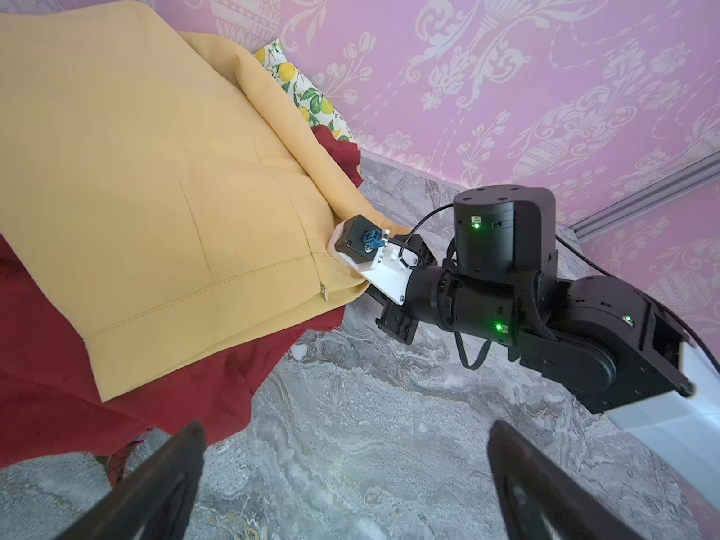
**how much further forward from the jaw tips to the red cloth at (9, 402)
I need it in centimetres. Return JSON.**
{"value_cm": 6.6}

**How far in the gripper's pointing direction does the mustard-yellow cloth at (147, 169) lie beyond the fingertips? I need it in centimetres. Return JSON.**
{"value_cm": 16.6}

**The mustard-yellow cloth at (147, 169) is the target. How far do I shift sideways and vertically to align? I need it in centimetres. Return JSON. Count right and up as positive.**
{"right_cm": -14.2, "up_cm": 4.7}

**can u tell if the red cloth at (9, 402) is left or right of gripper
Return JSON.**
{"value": "left"}

